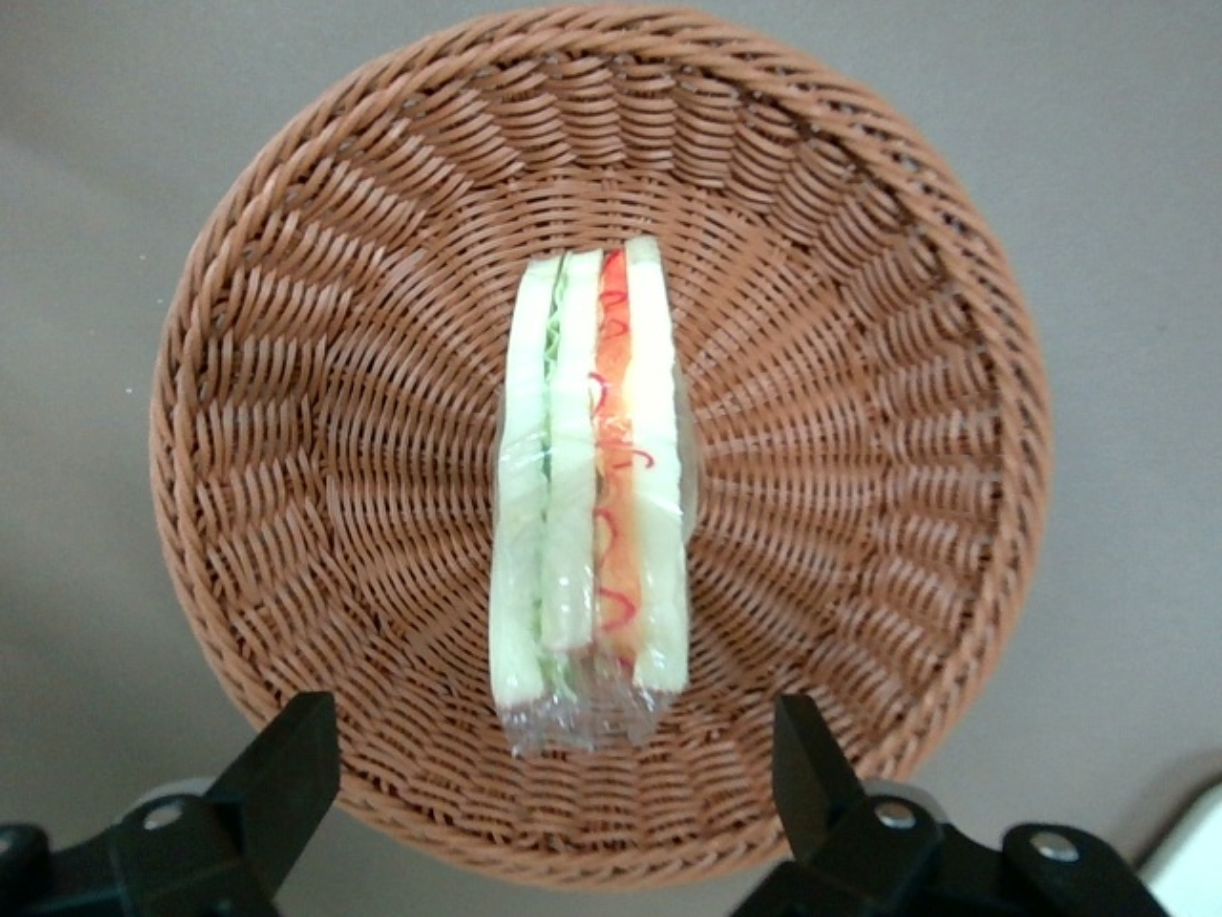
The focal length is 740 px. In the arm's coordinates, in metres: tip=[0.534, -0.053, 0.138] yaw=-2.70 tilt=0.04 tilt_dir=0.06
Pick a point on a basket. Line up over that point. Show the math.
Basket: pixel (863, 367)
Where the gripper would land: (564, 692)
Offset right in the picture ≈ 0.101 m
Offset up in the picture ≈ 0.072 m
Picture right, in the arm's axes = (cos(yaw), sin(yaw)) = (cos(-2.70), sin(-2.70)) = (-0.904, -0.427)
Picture up, in the arm's axes = (-sin(yaw), cos(yaw)) = (0.427, -0.904)
Move = offset right · picture right + offset up · picture up = 0.101 · (-0.904, -0.427) + 0.072 · (0.427, -0.904) = (-0.061, -0.108) m
Goal = tip + move = (0.534, -0.053) + (-0.061, -0.108) = (0.473, -0.161) m
Distance to move = √((-0.061)² + (-0.108)²) = 0.124 m
Lined up before the move (within 0.02 m)? 0.124 ≥ 0.02, so no
